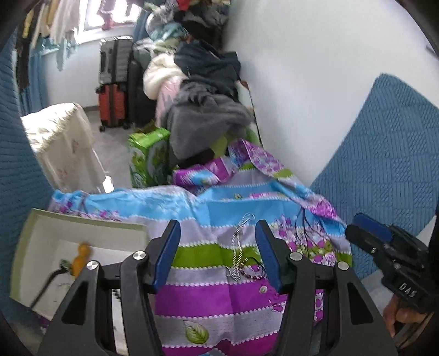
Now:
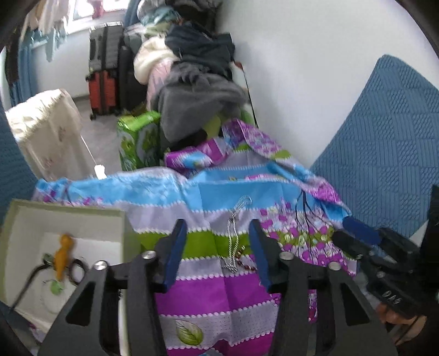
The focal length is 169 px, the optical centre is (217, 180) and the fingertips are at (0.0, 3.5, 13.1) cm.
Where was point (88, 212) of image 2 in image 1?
[105, 224]
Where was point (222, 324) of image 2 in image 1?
[226, 325]
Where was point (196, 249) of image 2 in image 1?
[204, 260]
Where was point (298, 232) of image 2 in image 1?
[297, 246]
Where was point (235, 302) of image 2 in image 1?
[237, 306]
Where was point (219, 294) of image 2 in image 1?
[224, 299]
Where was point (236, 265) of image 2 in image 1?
[239, 275]
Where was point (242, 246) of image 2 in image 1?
[245, 258]
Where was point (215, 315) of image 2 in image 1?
[220, 317]
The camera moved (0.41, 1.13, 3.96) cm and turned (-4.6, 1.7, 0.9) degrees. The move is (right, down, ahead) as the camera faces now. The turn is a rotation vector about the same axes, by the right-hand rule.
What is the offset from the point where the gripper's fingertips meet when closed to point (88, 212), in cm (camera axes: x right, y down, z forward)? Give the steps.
Same point in image 1: (105, 224)
Lens distortion: too large to triangulate
Depth by eye ~ 16.0 cm
Right of the camera ~ -15.9 cm
Down from the camera ~ 4.0 cm
From the fingertips = (right, down, depth) - fingertips = (-15.9, 4.0, 16.0) - (0.0, 3.5, 13.1) = (-15.9, 0.5, 2.9) cm
Between the fingers? no
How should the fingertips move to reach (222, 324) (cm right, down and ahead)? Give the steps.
Same point in image 1: (226, 325)
Lens distortion: too large to triangulate
Depth by eye ~ 16.9 cm
Right of the camera ~ 0.7 cm
Down from the camera ~ 19.9 cm
From the fingertips = (right, down, depth) - fingertips = (0.7, 19.9, 16.9) - (0.0, 3.5, 13.1) = (0.7, 16.4, 3.8) cm
Between the fingers? no
